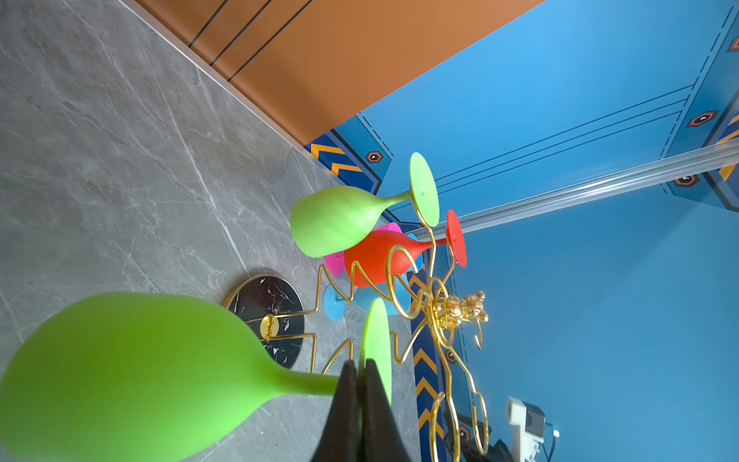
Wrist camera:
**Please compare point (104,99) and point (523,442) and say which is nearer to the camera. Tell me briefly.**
Point (104,99) is the nearer one.

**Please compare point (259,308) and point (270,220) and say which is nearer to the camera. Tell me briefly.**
Point (259,308) is the nearer one.

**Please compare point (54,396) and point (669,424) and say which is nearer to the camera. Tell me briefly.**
Point (54,396) is the nearer one.

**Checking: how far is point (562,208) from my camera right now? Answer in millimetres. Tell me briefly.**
About 818 mm.

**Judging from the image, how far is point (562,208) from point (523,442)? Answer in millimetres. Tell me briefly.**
Around 689 mm, point to point.

